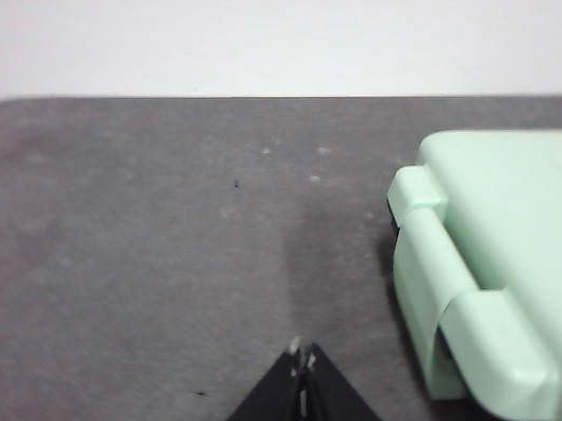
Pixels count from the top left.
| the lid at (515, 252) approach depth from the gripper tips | 94 mm |
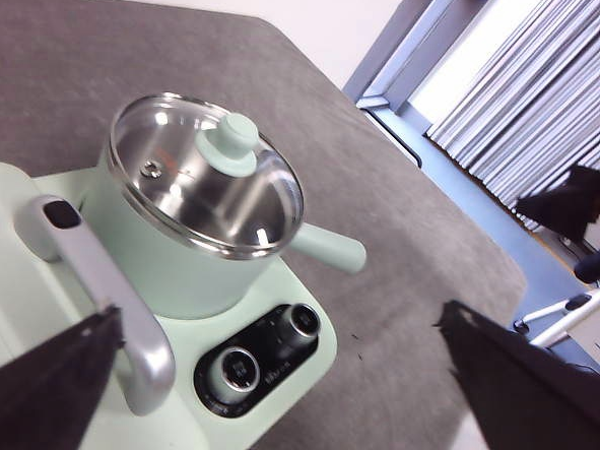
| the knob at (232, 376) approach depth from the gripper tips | 153 mm |
